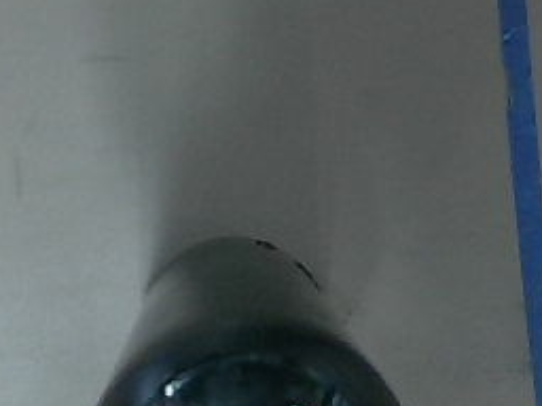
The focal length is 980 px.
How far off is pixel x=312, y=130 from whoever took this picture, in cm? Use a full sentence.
Seen from the camera, pixel x=312, y=130 lies at a depth of 35.2 centimeters.
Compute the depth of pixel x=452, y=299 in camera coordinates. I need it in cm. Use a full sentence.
Pixel x=452, y=299 is at a depth of 36.3 centimeters.
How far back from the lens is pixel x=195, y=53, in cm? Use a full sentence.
From the lens, pixel x=195, y=53 is about 34.7 centimeters away.
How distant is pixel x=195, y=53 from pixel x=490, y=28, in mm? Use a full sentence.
The distance of pixel x=490, y=28 from pixel x=195, y=53 is about 105 millimeters.
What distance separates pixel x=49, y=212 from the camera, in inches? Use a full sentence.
Measured from the camera, pixel x=49, y=212 is 13.8 inches away.
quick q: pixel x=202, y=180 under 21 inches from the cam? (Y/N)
Y
